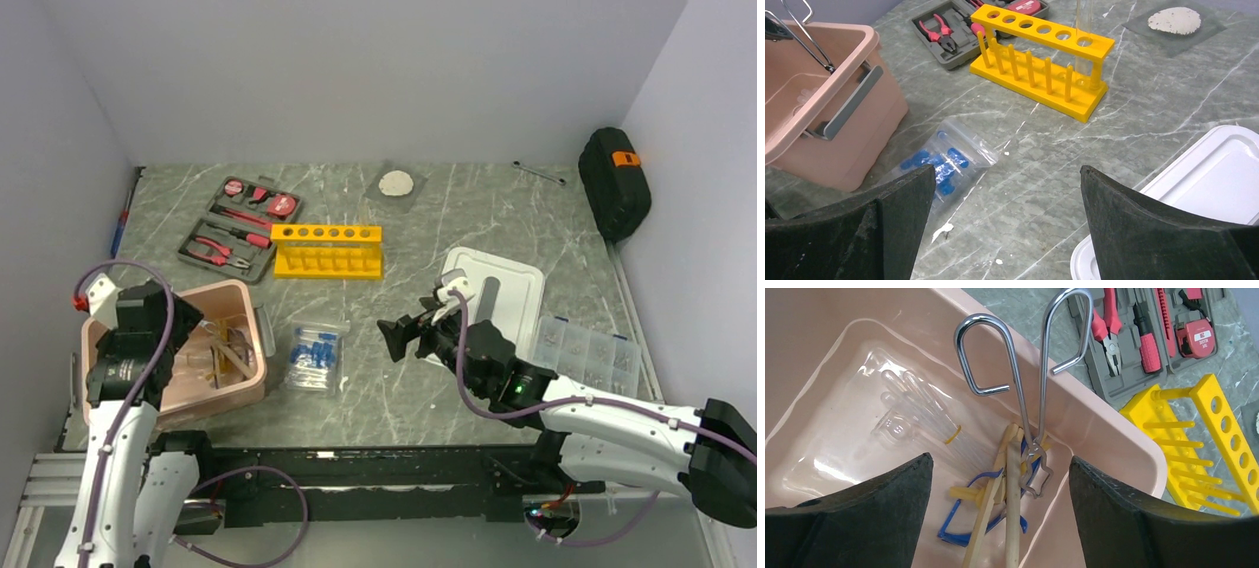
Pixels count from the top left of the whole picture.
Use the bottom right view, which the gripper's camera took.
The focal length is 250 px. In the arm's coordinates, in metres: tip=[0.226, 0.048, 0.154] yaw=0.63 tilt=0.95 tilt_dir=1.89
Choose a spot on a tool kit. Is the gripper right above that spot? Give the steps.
Tool kit: at (1144, 364)
Where the gripper would land: (956, 445)
Offset right in the image ≈ 0.266 m
Offset up in the image ≈ 0.114 m
Image right, in the arm's axes = (cos(yaw), sin(yaw)) = (cos(0.63), sin(0.63)) = (0.808, 0.589)
Image up, in the arm's axes = (-sin(yaw), cos(yaw)) = (-0.589, 0.808)
Move = offset right * image right + offset up * image up = 0.266 * (0.808, 0.589) + 0.114 * (-0.589, 0.808) = (0.148, 0.249) m
Goal = tip + move = (0.226, 0.048) + (0.148, 0.249) = (0.374, 0.297) m
Length of the move = sqrt(0.148^2 + 0.249^2) = 0.290 m
Lined up (within 0.02 m)? 0.290 >= 0.02, so no
